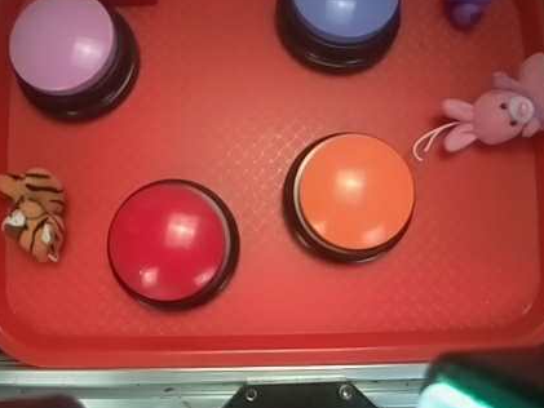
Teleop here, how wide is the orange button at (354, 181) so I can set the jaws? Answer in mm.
75mm

